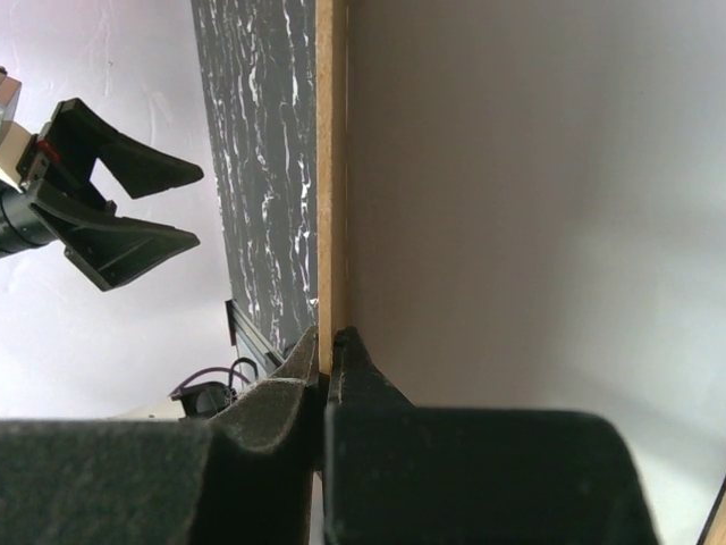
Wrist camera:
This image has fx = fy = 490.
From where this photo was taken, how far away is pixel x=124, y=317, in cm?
82.9 centimeters

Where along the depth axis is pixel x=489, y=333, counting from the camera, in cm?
29.1 centimeters

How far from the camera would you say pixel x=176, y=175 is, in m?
0.456 meters

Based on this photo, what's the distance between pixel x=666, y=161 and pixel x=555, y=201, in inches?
2.2 inches

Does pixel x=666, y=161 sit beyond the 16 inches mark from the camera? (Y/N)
N

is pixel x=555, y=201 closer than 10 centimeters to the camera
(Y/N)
N

